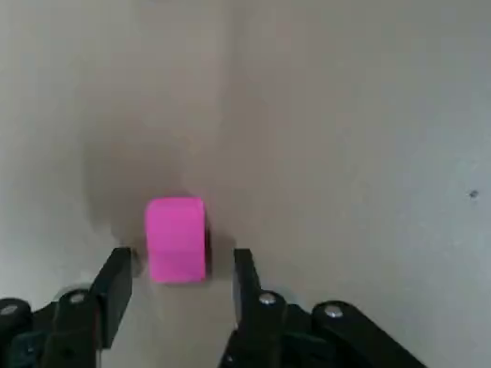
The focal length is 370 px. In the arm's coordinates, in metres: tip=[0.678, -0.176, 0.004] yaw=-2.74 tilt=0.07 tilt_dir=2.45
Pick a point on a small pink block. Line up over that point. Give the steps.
Small pink block: at (175, 220)
Where the gripper would land: (183, 265)
Gap right in the picture ~ -0.002 m
Gap up in the picture ~ 0.024 m
Picture right, in the arm's axes = (cos(yaw), sin(yaw)) = (cos(-2.74), sin(-2.74)) = (-0.920, -0.391)
Picture up, in the arm's axes = (-sin(yaw), cos(yaw)) = (0.391, -0.920)
Move = gap right * picture right + gap up * picture up = -0.002 * (-0.920, -0.391) + 0.024 * (0.391, -0.920) = (0.011, -0.021) m
Goal = tip + move = (0.678, -0.176) + (0.011, -0.021) = (0.689, -0.197) m
Distance to move = sqrt(0.011**2 + (-0.021)**2) = 0.024 m
Already lined up (within 0.02 m)? 0.024 >= 0.02, so no
